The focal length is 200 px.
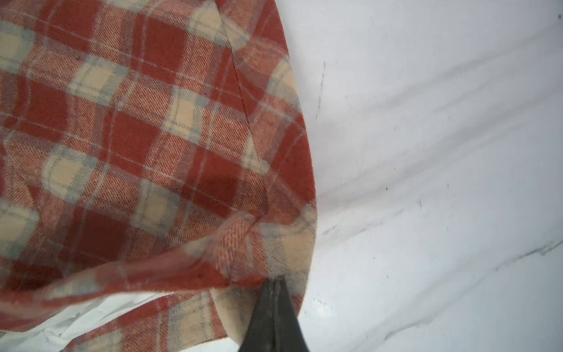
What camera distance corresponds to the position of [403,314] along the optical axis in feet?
0.619

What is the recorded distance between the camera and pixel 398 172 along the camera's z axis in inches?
7.90

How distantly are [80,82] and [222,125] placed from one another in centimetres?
13.7

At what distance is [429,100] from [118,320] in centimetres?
35.2

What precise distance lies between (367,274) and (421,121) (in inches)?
6.18

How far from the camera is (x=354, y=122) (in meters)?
0.204

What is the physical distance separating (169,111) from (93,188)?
0.093 meters

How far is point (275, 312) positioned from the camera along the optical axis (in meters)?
0.071

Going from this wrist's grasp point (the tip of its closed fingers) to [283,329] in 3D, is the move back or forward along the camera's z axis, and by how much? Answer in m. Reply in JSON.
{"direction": "back", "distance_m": 0.031}

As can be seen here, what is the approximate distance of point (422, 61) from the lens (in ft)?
0.696

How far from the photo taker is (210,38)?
0.619 feet

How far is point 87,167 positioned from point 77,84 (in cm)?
7.4

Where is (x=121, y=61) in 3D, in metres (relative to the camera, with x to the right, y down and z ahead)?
(-0.145, -0.101, 0.187)

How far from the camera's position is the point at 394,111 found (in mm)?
206

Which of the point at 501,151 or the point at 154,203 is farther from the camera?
the point at 501,151

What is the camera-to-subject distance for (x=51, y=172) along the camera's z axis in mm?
175

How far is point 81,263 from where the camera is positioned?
0.556 feet

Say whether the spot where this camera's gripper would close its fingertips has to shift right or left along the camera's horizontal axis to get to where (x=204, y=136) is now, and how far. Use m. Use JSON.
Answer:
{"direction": "left", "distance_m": 0.065}

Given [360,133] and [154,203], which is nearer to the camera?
[154,203]

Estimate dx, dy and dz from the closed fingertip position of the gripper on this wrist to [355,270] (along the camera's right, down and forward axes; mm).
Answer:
(78, 35, 96)

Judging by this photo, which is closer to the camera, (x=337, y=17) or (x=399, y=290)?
(x=399, y=290)

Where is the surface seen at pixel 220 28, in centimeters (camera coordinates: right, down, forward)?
(-5.2, -13.2, 18.9)

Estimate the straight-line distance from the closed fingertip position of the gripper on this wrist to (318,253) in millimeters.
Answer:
108

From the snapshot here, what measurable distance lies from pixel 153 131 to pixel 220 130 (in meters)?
0.062

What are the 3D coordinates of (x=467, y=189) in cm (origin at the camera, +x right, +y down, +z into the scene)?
(19.7, 1.3, 20.1)
